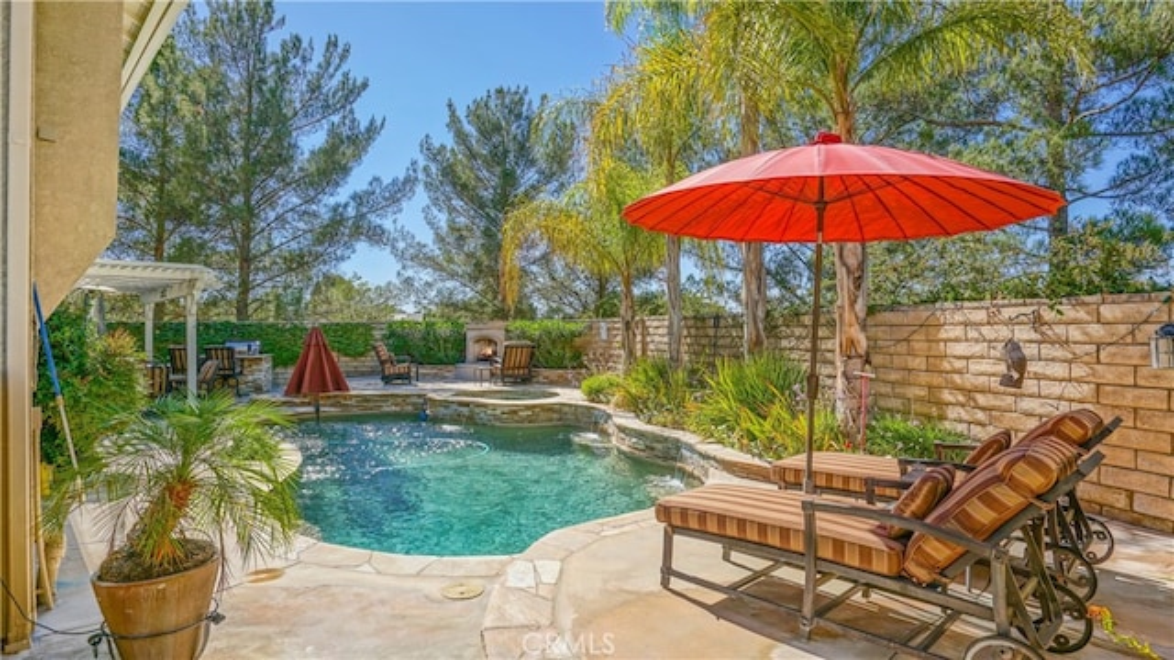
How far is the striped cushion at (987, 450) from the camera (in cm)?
322.5
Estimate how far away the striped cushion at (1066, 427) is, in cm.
257.2
